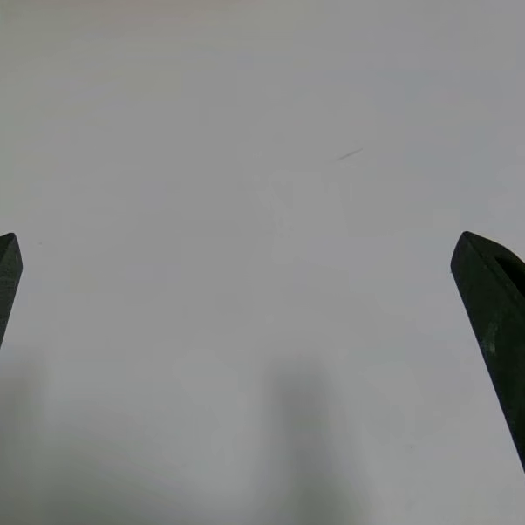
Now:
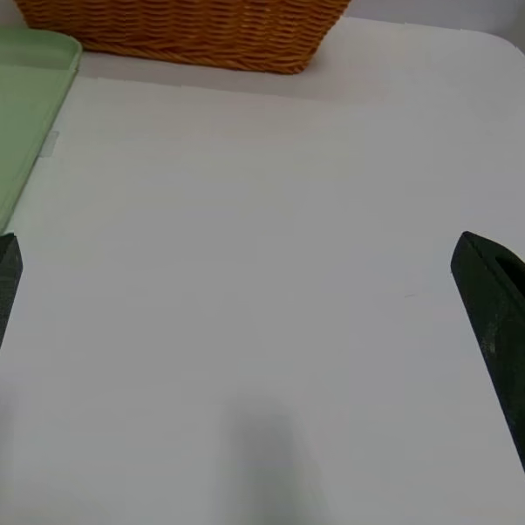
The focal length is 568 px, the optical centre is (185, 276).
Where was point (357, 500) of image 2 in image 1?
[310, 358]
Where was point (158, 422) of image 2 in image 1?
[121, 323]
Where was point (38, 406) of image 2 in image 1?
[10, 330]
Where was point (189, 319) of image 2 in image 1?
[139, 222]
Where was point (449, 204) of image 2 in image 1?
[388, 55]
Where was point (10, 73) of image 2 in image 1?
out of view
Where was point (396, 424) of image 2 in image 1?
[342, 284]
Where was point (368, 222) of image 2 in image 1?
[307, 90]
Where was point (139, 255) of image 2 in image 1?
[83, 167]
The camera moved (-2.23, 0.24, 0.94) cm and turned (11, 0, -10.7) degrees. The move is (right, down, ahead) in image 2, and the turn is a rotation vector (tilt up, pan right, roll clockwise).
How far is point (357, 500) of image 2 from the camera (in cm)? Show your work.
Same point in image 1: (310, 358)
Lens distortion: small
With the camera's turn undone = (310, 358) rotated by (-11, 0, 10.7) degrees = (288, 497)
Shift in x = 288 - 357 = -69 px
Pixels from centre = 288 - 185 = 103 px
Depth = (focal length * move right - pixels from centre * move ahead) / shift = (568 * (-2.23) - 103 * 0.94) / (-69) = (-1266.64 - 96.82) / (-69) = -1363.46 / (-69) = 19.8 cm
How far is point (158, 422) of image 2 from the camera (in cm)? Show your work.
Same point in image 1: (121, 323)
Lens distortion: small
With the camera's turn undone = (121, 323) rotated by (-11, 0, 10.7) degrees = (101, 422)
Shift in x = 101 - 158 = -57 px
Pixels from centre = 101 - 185 = -84 px
Depth = (focal length * move right - pixels from centre * move ahead) / shift = (568 * (-2.23) - (-84) * 0.94) / (-57) = (-1266.64 - (-78.96)) / (-57) = -1187.68 / (-57) = 20.8 cm
